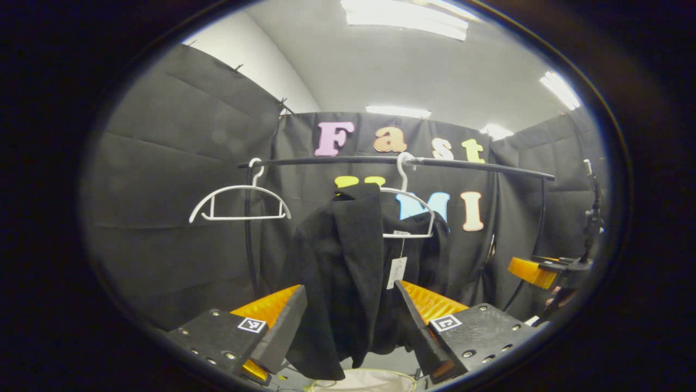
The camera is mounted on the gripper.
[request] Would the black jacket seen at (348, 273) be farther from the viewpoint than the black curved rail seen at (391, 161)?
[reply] Nope
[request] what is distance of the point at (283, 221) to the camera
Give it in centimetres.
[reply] 106.2 centimetres from the camera.
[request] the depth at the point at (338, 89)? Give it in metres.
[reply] It's roughly 2.508 metres from the lens.
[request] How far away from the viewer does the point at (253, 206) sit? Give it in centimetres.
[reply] Its depth is about 100.1 centimetres.
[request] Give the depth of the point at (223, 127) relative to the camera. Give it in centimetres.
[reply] Estimated at 77.4 centimetres.
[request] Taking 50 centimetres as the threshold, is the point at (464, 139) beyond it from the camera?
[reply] Yep
